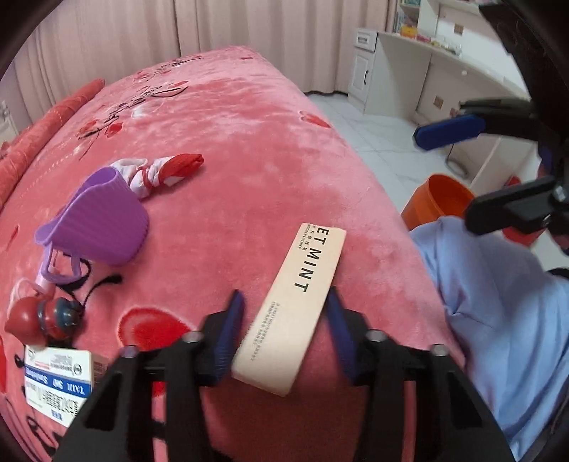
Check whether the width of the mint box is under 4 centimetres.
Yep.

